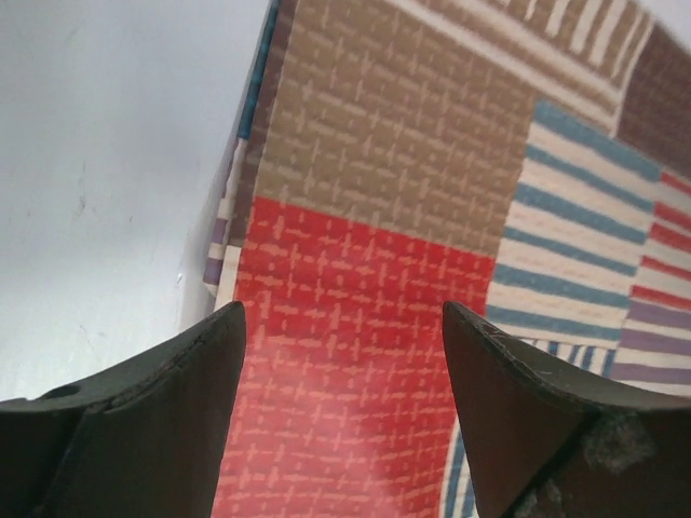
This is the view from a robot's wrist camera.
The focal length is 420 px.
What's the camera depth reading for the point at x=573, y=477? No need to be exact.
0.07 m
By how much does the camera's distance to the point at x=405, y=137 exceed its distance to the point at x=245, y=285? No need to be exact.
0.03 m
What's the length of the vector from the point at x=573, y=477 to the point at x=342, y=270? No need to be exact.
0.15 m
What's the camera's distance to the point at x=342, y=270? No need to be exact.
0.21 m
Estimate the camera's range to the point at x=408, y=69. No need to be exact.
0.22 m
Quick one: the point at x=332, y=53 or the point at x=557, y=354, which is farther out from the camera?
the point at x=557, y=354
